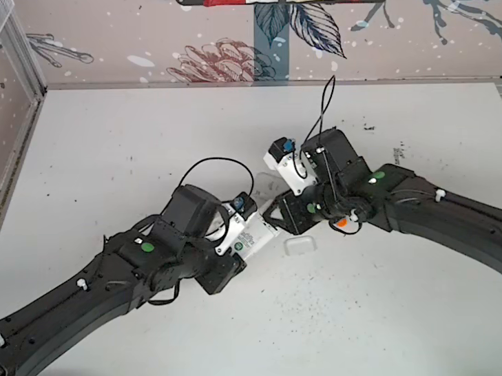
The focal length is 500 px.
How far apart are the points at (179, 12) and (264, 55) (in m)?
0.232
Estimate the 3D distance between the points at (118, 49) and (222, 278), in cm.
68.7
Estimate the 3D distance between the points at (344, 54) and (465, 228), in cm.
74.9
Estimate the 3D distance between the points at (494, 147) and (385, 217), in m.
0.614
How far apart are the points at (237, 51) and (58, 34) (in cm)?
42.1
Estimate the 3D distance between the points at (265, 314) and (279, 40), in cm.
62.7
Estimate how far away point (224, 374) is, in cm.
81.9
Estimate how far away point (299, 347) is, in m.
0.841
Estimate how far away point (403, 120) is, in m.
1.178
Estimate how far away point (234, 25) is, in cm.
115.9
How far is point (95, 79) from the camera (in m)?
1.259
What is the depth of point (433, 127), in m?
1.158
